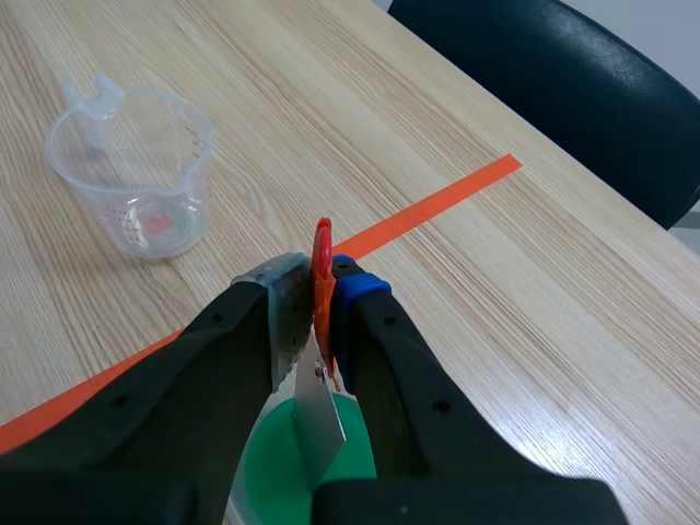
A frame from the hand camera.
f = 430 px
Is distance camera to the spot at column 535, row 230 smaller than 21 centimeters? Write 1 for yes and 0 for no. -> 0
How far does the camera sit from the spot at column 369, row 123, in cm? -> 43.0 centimeters
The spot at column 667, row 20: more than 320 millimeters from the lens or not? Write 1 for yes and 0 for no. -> 1
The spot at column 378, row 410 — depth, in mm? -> 83 millimeters
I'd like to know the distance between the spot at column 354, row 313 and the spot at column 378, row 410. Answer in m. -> 0.025 meters
